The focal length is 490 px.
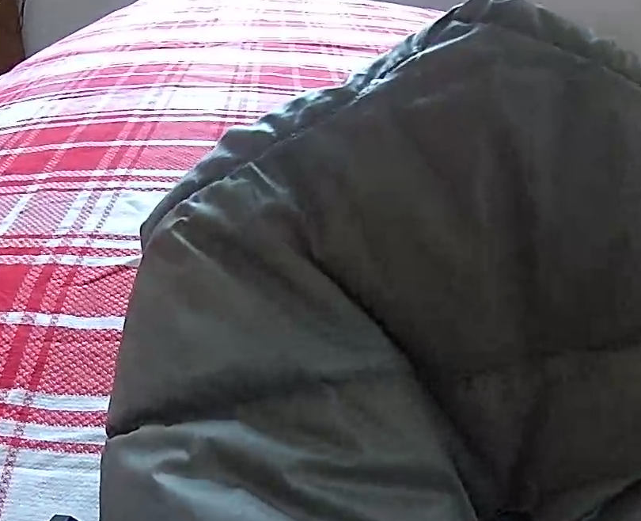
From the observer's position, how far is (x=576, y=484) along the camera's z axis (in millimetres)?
93

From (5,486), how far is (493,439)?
0.452ft

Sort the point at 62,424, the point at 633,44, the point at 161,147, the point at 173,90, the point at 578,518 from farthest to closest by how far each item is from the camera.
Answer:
the point at 633,44 > the point at 173,90 > the point at 161,147 > the point at 62,424 > the point at 578,518

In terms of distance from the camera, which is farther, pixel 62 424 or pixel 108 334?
pixel 108 334

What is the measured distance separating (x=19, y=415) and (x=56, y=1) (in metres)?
2.212

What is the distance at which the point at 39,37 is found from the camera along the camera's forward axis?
1.766 metres

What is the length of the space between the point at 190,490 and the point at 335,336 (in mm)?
42

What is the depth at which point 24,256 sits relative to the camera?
199mm

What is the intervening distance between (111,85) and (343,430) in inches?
16.48

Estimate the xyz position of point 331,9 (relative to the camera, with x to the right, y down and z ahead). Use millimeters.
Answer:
(30, -497, 866)

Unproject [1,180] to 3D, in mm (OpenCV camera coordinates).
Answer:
(-195, -62, 259)

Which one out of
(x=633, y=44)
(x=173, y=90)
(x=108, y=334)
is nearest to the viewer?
(x=108, y=334)

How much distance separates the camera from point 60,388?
0.476ft

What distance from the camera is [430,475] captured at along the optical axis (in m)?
0.089

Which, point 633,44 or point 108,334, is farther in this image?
point 633,44

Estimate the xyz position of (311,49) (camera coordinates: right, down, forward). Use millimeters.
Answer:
(-6, -251, 538)

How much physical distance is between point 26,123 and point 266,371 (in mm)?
357

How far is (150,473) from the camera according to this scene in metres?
0.078

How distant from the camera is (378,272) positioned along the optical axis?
4.04 inches

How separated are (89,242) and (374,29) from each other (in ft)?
2.091

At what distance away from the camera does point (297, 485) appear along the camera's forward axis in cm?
8.1

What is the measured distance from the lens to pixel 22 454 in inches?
4.82

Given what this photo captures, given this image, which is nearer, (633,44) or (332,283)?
(332,283)
